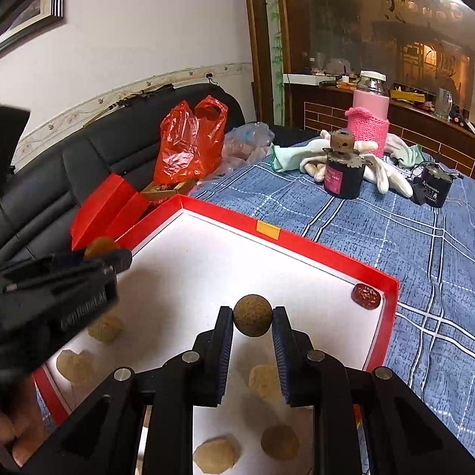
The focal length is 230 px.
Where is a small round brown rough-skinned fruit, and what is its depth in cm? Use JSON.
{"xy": [253, 320], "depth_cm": 10.9}
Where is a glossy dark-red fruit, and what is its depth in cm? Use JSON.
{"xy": [367, 295], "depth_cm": 17.7}
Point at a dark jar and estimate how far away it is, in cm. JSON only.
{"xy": [343, 178], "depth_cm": 27.5}
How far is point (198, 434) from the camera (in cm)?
11.7
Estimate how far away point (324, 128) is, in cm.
107.9
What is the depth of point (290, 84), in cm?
102.4
